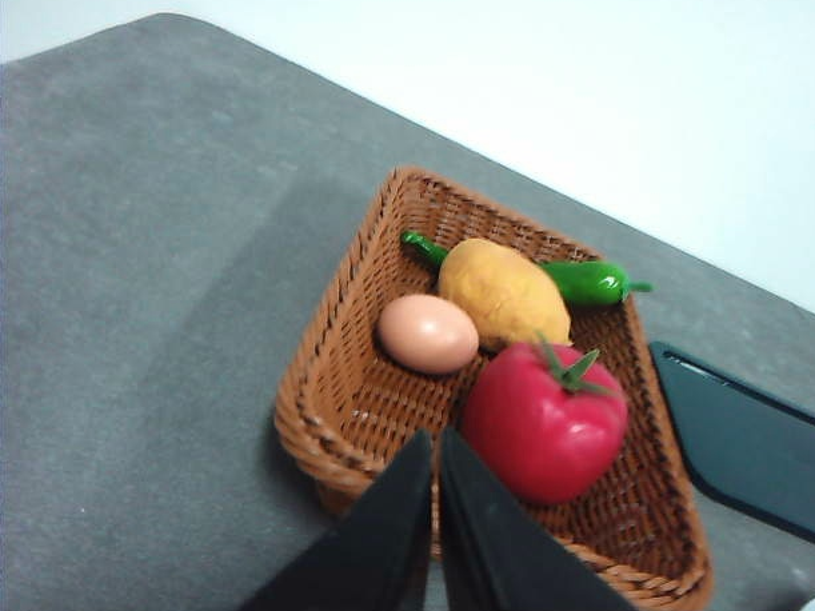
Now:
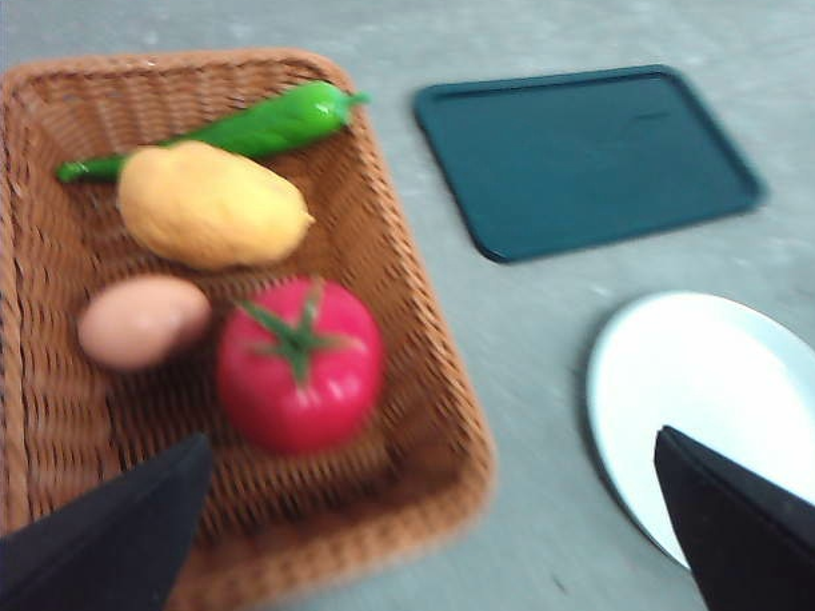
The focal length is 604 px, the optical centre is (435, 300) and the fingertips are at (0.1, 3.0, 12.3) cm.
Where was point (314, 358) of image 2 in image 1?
[578, 394]
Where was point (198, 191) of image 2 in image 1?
[513, 271]
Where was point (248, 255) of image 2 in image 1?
[520, 334]
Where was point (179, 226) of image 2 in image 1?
[486, 285]
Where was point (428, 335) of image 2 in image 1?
[664, 455]
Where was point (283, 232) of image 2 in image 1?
[553, 334]
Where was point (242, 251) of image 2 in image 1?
[518, 327]
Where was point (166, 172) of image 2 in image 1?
[493, 252]
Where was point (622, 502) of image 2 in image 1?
out of view
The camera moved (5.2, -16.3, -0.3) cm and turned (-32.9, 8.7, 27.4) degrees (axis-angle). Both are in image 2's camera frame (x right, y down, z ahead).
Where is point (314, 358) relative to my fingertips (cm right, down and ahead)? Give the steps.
In image 1: (578, 394)
Lens distortion: small
Corrected for the turn = (578, 394) rotated by (32.9, -8.7, -27.4) degrees = (436, -18)
Shift in y = -18 - 358 = -376 px
Pixels from centre = -18 - 300 = -318 px
Depth = (focal length * move down - pixels from centre * move ahead) / shift = (604 * (-16.3) - (-318) * (-0.3)) / (-376) = (-9845.2 - 95.4) / (-376) = -9940.6 / (-376) = 26.4 cm
Right of the camera = (x - centre x) * depth / focal length = (314 - 435) * 26.4 / 604 = -5.3 cm
Down from the camera = (y - centre y) * depth / focal length = (358 - 300) * 26.4 / 604 = 2.5 cm
Offset = (right, down, depth) - fingertips = (-5.3, 2.5, 26.4) - (0.1, 3.0, 12.3) = (-5.4, -0.5, 14.1) cm
Between the fingers? no
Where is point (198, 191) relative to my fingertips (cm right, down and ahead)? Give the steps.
In image 1: (513, 271)
Lens distortion: small
Corrected for the turn = (513, 271) rotated by (32.9, -8.7, -27.4) degrees = (305, -136)
Shift in y = -136 - 191 = -327 px
Pixels from centre = -136 - 300 = -436 px
Depth = (focal length * move down - pixels from centre * move ahead) / shift = (604 * (-16.3) - (-436) * (-0.3)) / (-327) = (-9845.2 - 130.8) / (-327) = -9976 / (-327) = 30.5 cm
Right of the camera = (x - centre x) * depth / focal length = (198 - 435) * 30.5 / 604 = -12.0 cm
Down from the camera = (y - centre y) * depth / focal length = (191 - 300) * 30.5 / 604 = -5.5 cm
Offset = (right, down, depth) - fingertips = (-12.0, -5.5, 30.5) - (0.1, 3.0, 12.3) = (-12.1, -8.5, 18.2) cm
Between the fingers? no
